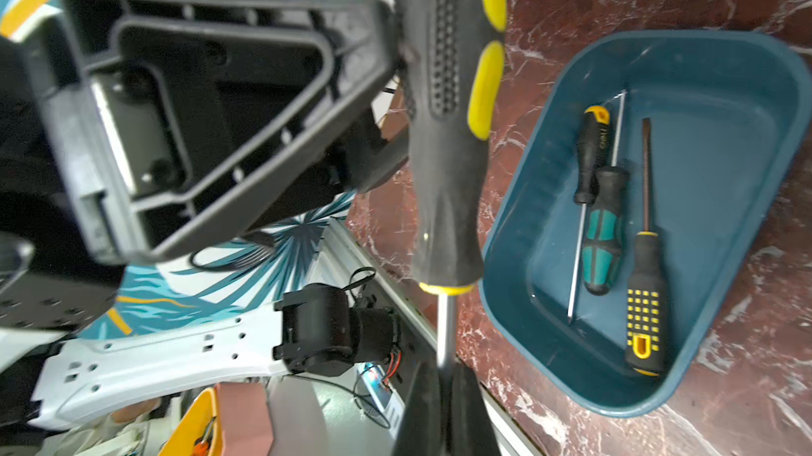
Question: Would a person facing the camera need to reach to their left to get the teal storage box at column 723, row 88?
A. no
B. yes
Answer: B.

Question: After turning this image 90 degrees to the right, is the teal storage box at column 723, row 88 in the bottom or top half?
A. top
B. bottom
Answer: B.

